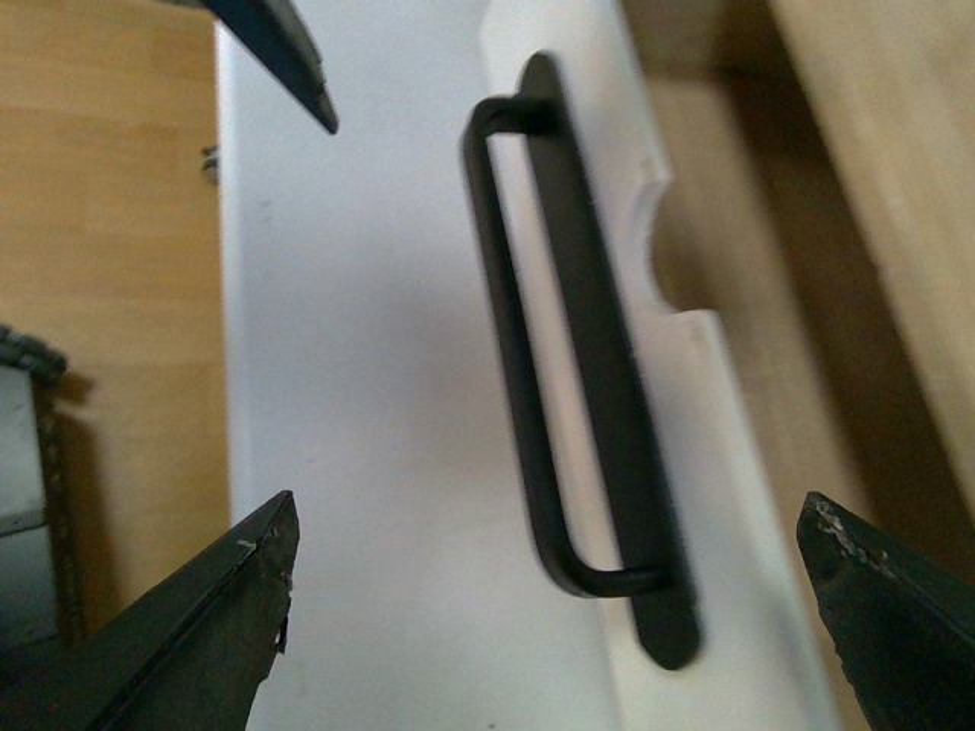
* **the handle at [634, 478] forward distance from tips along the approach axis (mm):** 59
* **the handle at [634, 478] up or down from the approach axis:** down
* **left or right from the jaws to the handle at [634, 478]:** right
